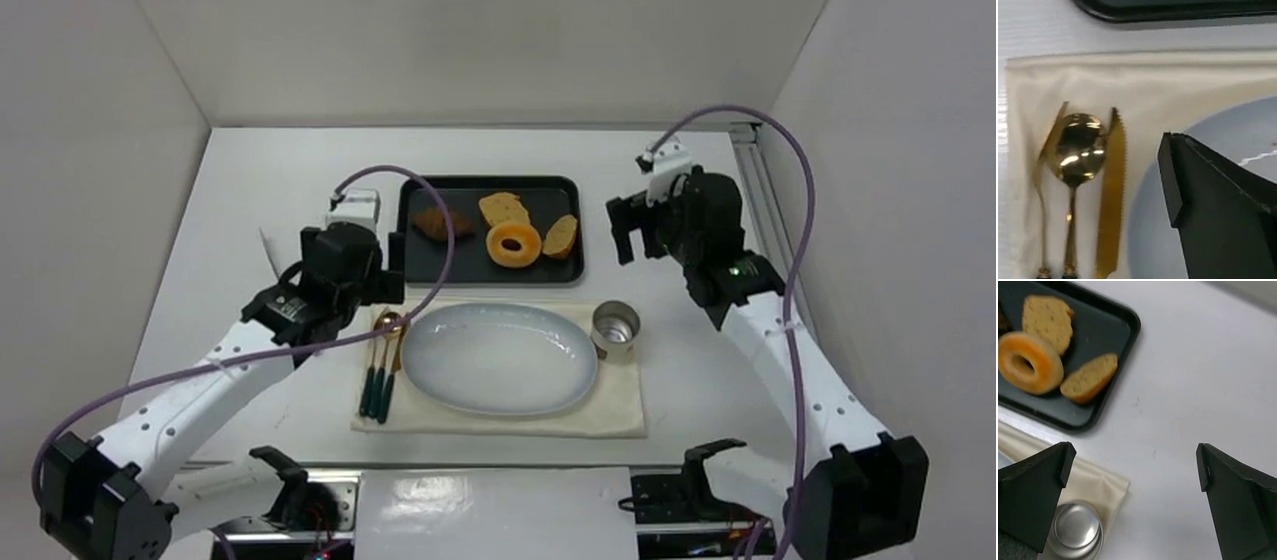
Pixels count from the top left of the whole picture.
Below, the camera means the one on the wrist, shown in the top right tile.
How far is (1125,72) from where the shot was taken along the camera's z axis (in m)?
0.31

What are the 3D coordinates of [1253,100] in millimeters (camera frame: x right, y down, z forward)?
(67, -24, 295)

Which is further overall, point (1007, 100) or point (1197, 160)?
point (1007, 100)

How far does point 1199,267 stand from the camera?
12.6 centimetres

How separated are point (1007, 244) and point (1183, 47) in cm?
17.4

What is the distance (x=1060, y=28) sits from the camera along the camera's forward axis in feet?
1.02

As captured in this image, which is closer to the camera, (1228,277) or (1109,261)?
(1228,277)

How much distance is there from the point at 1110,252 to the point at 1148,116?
90 mm

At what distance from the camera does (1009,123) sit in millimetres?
301

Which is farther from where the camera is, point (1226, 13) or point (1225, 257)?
point (1226, 13)

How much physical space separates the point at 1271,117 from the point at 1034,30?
0.526 feet

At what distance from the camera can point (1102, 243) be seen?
1.017ft

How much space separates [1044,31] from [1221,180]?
23.1 centimetres

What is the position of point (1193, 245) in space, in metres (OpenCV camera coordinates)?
(0.014, 0.027, 0.132)

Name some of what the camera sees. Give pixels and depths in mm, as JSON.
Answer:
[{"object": "cutlery", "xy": [1073, 254], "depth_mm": 308}]

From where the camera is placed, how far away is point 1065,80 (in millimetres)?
303

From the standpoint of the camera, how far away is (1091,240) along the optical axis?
31.0cm

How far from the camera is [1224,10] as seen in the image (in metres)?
0.32
